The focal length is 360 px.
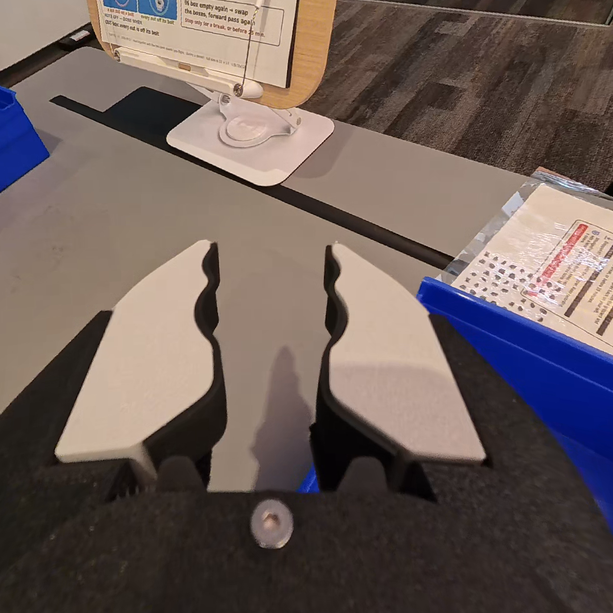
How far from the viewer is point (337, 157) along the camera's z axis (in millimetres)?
482

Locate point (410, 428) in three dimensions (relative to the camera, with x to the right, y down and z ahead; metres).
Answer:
(0.018, 0.021, 0.070)

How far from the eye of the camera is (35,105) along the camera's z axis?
23.74 inches

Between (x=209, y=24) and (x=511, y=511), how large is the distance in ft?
1.409

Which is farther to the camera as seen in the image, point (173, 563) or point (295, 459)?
point (295, 459)

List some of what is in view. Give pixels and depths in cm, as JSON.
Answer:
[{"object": "grey table", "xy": [123, 239], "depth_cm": 43.1}, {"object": "plastic-covered printed sheet", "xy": [597, 276], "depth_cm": 37.5}, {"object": "white stand", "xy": [249, 137], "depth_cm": 49.8}]

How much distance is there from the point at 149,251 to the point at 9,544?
41.3 cm

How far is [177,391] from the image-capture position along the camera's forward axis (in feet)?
0.233

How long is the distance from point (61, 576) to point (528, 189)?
514 mm

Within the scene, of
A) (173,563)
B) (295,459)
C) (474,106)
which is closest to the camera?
(173,563)

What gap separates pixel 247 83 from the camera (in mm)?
332

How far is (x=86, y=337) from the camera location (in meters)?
0.080

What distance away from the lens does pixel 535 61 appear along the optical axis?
5.919 ft

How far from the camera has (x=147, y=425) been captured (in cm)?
6.5

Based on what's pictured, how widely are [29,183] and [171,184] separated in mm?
230

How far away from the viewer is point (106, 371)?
7.3 centimetres

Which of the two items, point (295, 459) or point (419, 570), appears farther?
point (295, 459)

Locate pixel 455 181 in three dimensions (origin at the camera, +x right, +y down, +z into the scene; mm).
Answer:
(180, -158, 449)
